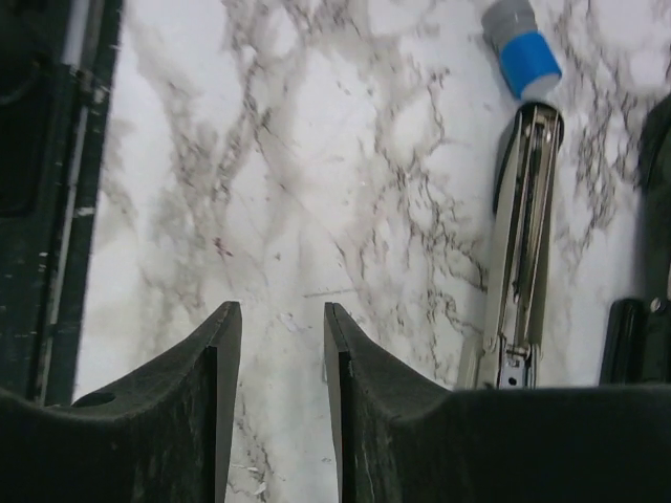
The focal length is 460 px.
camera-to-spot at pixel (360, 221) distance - 26.6 centimetres
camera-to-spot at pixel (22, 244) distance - 25.1 centimetres
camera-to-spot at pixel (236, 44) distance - 30.3 centimetres
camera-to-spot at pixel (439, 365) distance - 24.3 centimetres
